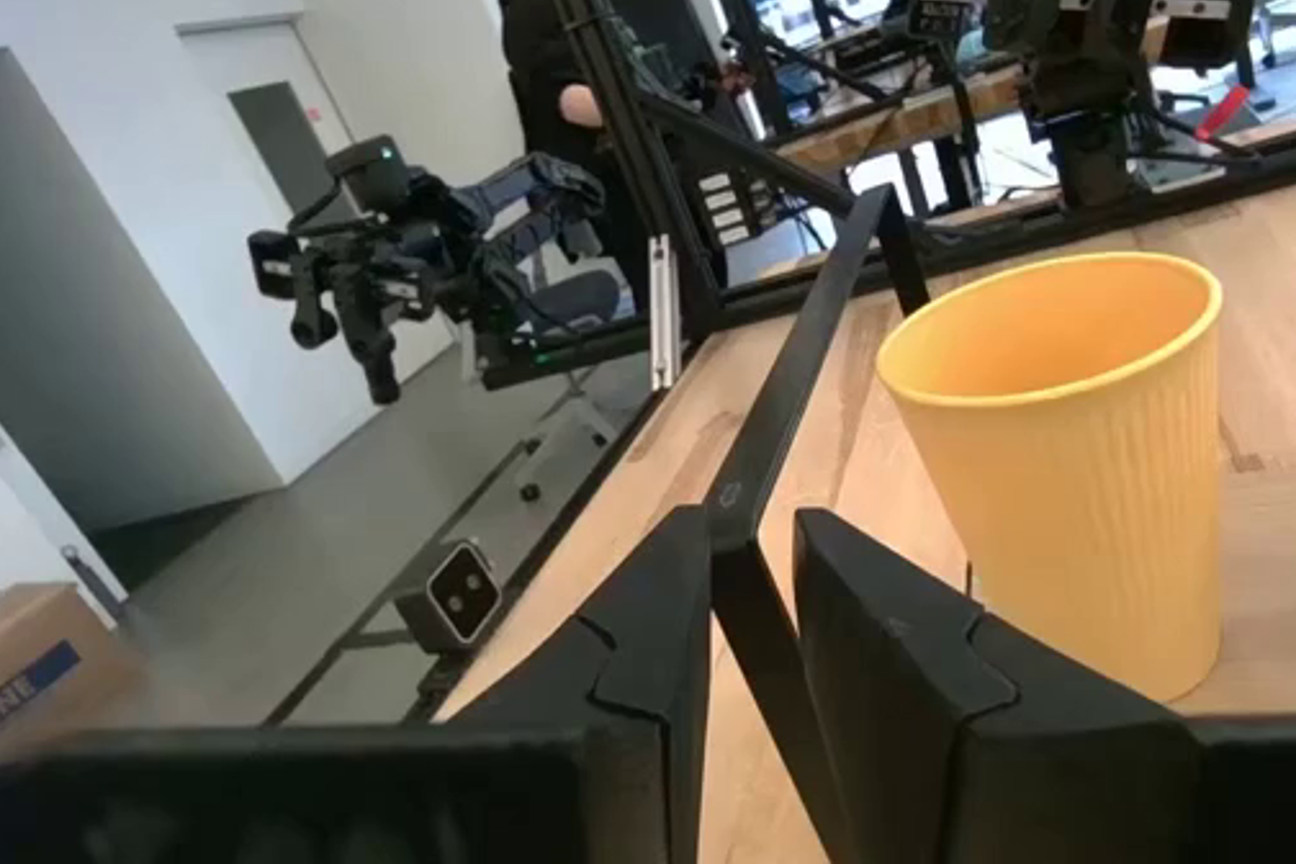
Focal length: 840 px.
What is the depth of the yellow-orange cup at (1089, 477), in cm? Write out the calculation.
True size ≈ 6.6 cm
Edge pixels: (929, 477), (1220, 477)
Size in pixels = 1220 - 929 = 291 px
Depth = focal length * true size / size in pixels = 840 * 6.6 / 291 = 19.1 cm
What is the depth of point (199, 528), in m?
3.840
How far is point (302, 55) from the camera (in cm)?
435.3
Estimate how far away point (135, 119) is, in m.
3.542
